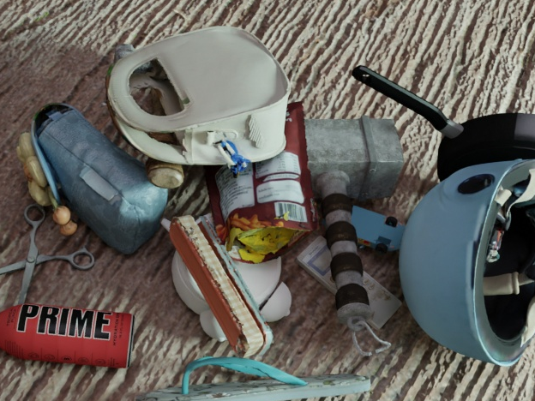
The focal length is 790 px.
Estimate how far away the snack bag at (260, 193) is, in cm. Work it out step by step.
Endpoints: (289, 104), (288, 248)
Actual span ≈ 16.8 cm
Span in the image = √((289 - 288)² + (248 - 104)²) = 144 px
Distance from the camera = focal length × actual span / span in the image = 790 × 16.8 / 144 = 92.2 cm
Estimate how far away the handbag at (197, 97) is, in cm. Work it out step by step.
Endpoints: (106, 97), (288, 97)
Actual span ≈ 21.0 cm
Span in the image = 288 - 106 = 182 px
Distance from the camera = focal length × actual span / span in the image = 790 × 21.0 / 182 = 91.2 cm
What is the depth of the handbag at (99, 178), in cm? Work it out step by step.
Endpoints: (32, 121), (159, 228)
Actual span ≈ 19.7 cm
Span in the image = √((159 - 32)² + (228 - 121)²) = 166 px
Distance from the camera = focal length × actual span / span in the image = 790 × 19.7 / 166 = 93.8 cm
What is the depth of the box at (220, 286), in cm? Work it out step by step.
Endpoints: (181, 216), (259, 354)
Actual span ≈ 17.0 cm
Span in the image = √((259 - 181)² + (354 - 216)²) = 159 px
Distance from the camera = focal length × actual span / span in the image = 790 × 17.0 / 159 = 84.5 cm
